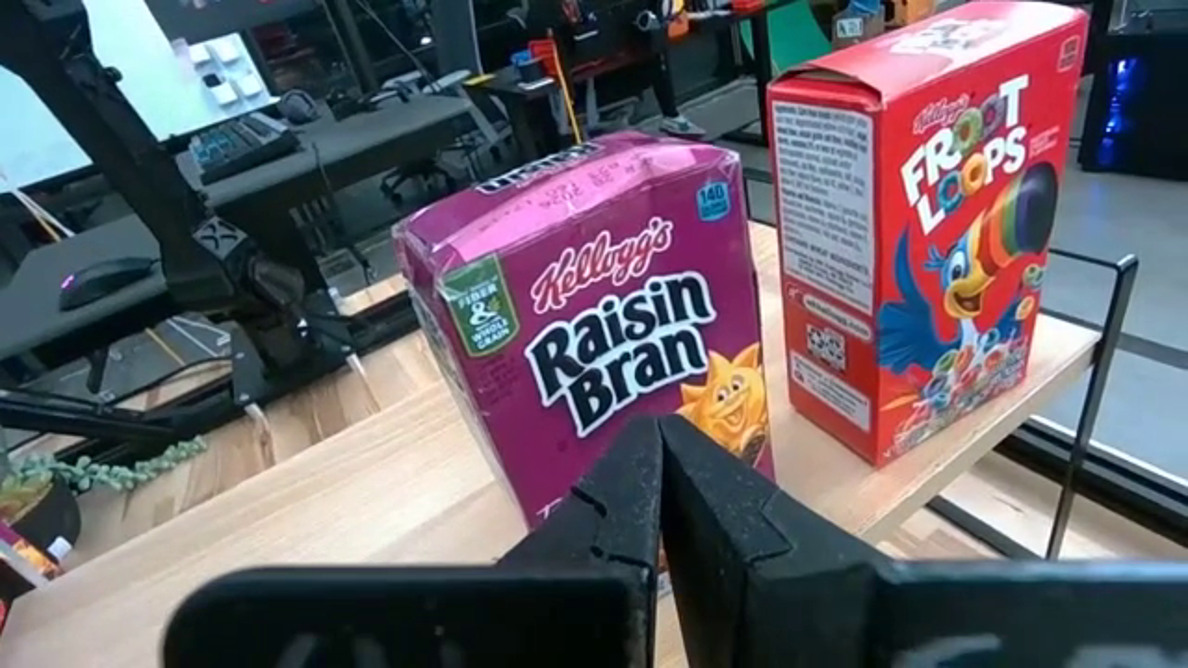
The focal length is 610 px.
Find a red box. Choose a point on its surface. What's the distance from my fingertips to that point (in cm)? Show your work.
Where the fingertips would meet: at (664, 438), depth ≈ 10.9 cm
Red box: at (921, 119), depth ≈ 14.1 cm
Forward = object depth - fingertip depth = 14.1 - 10.9 = 3.2 cm
Right of the fingertips ≈ 6.4 cm
Down from the fingertips ≈ -6.9 cm
Total distance = √(forward² + right² + down²) = √(3.2² + 6.4² + (-6.9)²) = 9.9 cm
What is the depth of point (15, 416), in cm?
52.8
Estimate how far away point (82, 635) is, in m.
0.224
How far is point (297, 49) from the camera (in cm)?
259.9
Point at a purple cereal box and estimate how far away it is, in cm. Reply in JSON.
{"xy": [580, 271], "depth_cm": 12.4}
